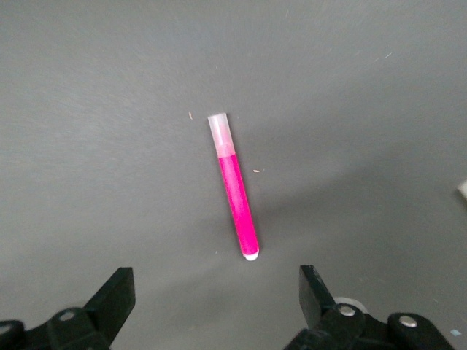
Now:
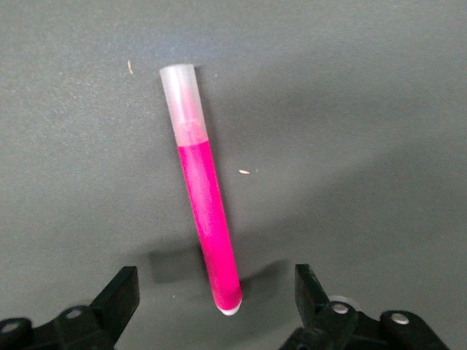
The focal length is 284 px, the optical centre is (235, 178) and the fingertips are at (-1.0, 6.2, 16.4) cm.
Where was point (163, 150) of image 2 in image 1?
[209, 160]
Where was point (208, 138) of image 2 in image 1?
[235, 152]
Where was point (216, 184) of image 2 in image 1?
[241, 178]
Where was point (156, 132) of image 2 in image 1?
[205, 150]
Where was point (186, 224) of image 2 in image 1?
[223, 204]
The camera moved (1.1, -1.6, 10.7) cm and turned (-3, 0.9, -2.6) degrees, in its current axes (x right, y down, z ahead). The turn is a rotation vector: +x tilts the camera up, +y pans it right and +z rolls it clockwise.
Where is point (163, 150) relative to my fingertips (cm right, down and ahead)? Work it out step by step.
Match in image 1: (209, 160)
Lens distortion: small
With the camera's turn undone = (209, 160) rotated by (3, -0.9, 2.6) degrees = (206, 144)
Shift in x = 206 - 163 = 43 px
Pixels from centre = 206 - 235 = -29 px
Depth = (focal length × move right - pixels from centre × move ahead) / shift = (284 × 1.1 - (-29) × 10.7) / 43 = (312.4 - (-310.3)) / 43 = 622.7 / 43 = 14.5 cm
Right of the camera = (x - centre x) × depth / focal length = (163 - 235) × 14.5 / 284 = -3.7 cm
Down from the camera = (y - centre y) × depth / focal length = (150 - 178) × 14.5 / 284 = -1.4 cm
Offset = (right, down, depth) - fingertips = (-3.7, -1.4, 14.5) - (-1.0, 6.2, 16.4) = (-2.7, -7.6, -1.9) cm
Between the fingers? no
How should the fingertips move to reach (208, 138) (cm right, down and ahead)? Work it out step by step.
Match in image 1: (235, 152)
Lens distortion: small
With the camera's turn undone = (235, 152) rotated by (3, -0.9, 2.6) degrees = (232, 137)
Shift in x = 232 - 208 = 24 px
Pixels from centre = 232 - 235 = -3 px
Depth = (focal length × move right - pixels from centre × move ahead) / shift = (284 × 1.1 - (-3) × 10.7) / 24 = (312.4 - (-32.1)) / 24 = 344.5 / 24 = 14.4 cm
Right of the camera = (x - centre x) × depth / focal length = (208 - 235) × 14.4 / 284 = -1.4 cm
Down from the camera = (y - centre y) × depth / focal length = (138 - 178) × 14.4 / 284 = -2.0 cm
Offset = (right, down, depth) - fingertips = (-1.4, -2.0, 14.4) - (-1.0, 6.2, 16.4) = (-0.4, -8.2, -2.0) cm
Between the fingers? no
